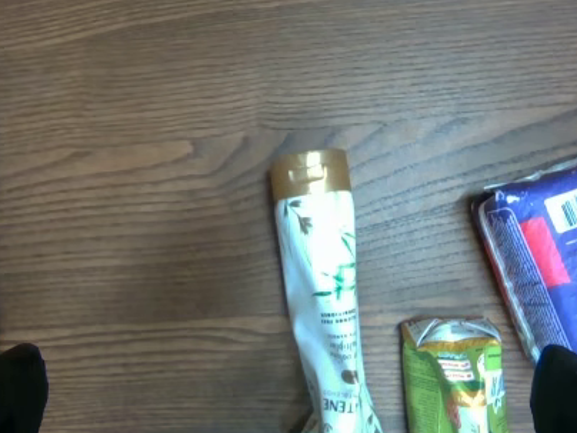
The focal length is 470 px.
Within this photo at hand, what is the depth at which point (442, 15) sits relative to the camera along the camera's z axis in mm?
314

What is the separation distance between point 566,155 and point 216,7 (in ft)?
0.844

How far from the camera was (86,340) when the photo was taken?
1.042 ft

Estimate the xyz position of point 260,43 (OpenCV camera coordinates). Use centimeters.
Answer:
(-2.0, -12.0, 32.0)

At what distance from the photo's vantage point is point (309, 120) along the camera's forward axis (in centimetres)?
31.6

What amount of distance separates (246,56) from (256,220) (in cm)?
11.5

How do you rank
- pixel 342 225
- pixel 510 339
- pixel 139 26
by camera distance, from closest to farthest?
pixel 342 225, pixel 510 339, pixel 139 26

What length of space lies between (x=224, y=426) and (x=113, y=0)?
0.308 meters

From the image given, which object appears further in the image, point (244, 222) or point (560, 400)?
point (244, 222)

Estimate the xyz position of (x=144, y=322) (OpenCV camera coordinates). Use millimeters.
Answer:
(-98, 72, 316)

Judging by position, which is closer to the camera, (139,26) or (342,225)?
(342,225)

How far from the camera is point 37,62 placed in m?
0.329

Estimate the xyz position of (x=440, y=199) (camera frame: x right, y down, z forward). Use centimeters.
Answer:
(10.0, -1.1, 30.8)

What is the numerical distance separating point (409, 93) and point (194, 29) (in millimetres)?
156

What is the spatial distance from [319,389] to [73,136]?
0.778ft

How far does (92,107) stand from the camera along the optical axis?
325mm

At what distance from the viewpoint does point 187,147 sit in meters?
0.319

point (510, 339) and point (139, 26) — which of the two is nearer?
point (510, 339)

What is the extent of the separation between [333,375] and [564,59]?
255 millimetres

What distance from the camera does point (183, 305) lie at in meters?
0.315

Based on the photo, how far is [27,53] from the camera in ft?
1.080

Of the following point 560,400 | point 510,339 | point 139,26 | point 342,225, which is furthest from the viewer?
point 139,26

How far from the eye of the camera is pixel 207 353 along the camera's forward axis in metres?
0.313
